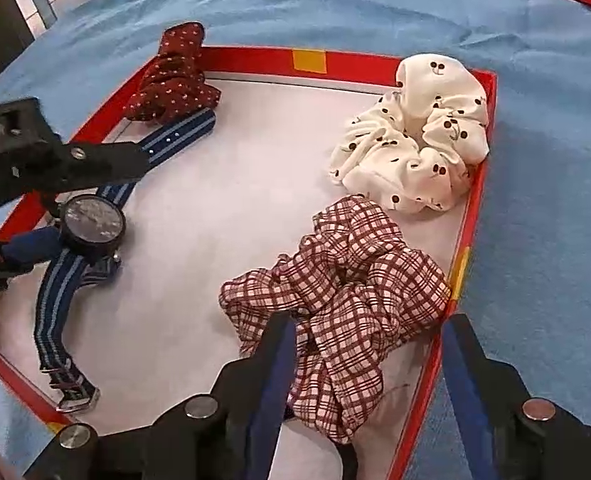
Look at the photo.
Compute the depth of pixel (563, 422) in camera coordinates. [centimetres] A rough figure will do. Approximately 7 cm.
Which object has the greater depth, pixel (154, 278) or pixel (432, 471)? Pixel (154, 278) is more distant.
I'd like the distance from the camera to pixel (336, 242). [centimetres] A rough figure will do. Maybe 18 cm.
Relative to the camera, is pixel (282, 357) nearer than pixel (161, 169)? yes
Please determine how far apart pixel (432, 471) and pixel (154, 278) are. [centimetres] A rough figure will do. Looks like 16 cm.
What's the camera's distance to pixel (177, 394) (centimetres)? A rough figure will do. Close to 18 cm.
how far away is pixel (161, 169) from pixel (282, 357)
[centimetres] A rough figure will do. approx 20 cm
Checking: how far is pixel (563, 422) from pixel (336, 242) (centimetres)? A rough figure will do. 12 cm or so.
